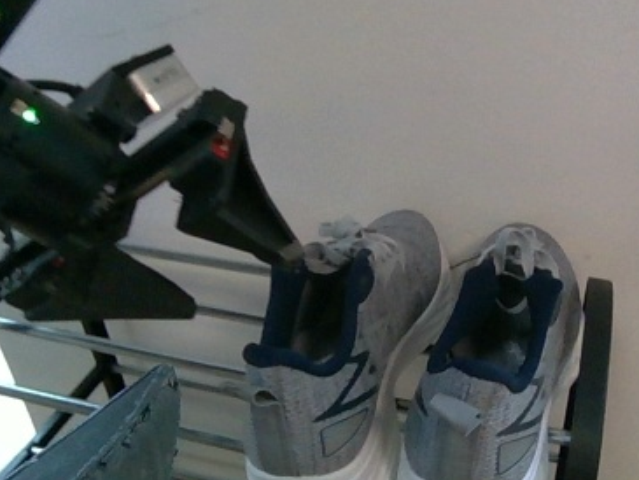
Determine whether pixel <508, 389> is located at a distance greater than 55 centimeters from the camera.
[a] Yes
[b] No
[b]
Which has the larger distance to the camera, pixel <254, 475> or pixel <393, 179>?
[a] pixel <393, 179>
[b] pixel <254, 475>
[a]
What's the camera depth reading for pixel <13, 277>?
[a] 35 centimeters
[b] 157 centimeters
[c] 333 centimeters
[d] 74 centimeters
[a]
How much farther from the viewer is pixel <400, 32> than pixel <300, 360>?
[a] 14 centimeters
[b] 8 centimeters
[a]
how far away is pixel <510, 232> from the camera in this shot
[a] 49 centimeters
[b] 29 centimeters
[a]
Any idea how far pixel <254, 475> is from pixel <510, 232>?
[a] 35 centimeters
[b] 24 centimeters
[b]
